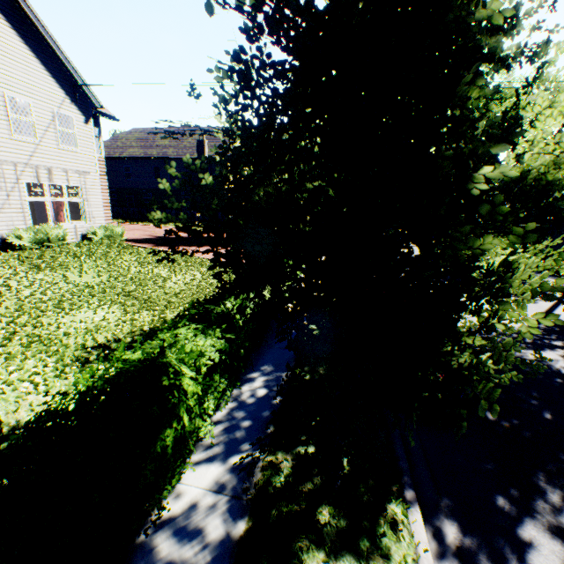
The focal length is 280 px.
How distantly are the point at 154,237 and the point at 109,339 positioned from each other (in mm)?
14961

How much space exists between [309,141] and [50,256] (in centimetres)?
1262

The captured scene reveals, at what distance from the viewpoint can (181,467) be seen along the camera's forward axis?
401 cm

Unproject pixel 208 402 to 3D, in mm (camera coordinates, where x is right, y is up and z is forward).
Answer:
(-1196, -1955, 4582)

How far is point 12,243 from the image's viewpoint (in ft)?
38.0

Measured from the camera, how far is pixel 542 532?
137 inches

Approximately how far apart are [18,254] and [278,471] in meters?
12.5

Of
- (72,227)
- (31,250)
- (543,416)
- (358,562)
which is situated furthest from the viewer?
(72,227)

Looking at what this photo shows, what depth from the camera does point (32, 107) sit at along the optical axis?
468 inches

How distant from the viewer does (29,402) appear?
4750mm

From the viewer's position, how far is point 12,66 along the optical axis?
11.1 m

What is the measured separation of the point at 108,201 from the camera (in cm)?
1695

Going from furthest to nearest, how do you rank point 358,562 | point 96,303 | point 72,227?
point 72,227
point 96,303
point 358,562

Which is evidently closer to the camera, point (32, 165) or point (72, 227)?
point (32, 165)

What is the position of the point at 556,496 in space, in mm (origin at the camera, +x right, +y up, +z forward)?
(3835, -2998, 3939)

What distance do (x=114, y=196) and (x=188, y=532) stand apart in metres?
40.2

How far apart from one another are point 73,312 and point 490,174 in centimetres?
962

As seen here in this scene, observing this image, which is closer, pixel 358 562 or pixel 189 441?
pixel 358 562

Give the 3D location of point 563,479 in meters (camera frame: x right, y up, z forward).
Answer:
(4.18, -2.94, 4.19)

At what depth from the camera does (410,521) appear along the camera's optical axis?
346cm

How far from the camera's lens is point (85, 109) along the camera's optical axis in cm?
1431

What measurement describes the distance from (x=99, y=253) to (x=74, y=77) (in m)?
8.48

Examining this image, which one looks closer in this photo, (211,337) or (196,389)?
(196,389)
